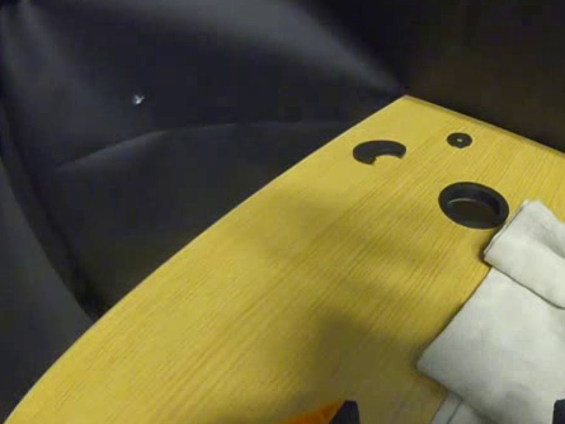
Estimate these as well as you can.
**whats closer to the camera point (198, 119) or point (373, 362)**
point (373, 362)

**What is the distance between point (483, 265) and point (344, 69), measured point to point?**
11.1 in

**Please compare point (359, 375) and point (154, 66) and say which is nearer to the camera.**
point (359, 375)

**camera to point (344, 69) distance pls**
16.0 in

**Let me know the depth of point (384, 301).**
8.8 in

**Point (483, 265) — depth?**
9.2 in

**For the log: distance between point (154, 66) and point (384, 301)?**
15.4 in

